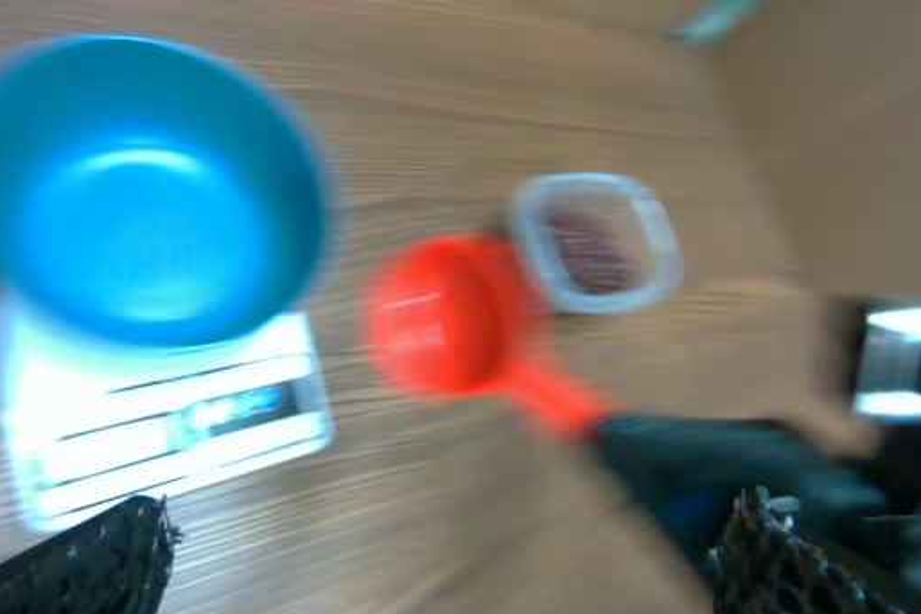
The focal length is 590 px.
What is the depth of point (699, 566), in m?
0.206
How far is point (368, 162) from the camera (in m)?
0.476
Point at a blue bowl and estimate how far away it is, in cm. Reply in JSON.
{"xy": [137, 178], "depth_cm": 33.2}
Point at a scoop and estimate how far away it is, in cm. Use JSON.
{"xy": [451, 307], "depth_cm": 24.4}
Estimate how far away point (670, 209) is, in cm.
68.9
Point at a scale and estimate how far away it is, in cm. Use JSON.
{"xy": [128, 421], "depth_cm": 30.9}
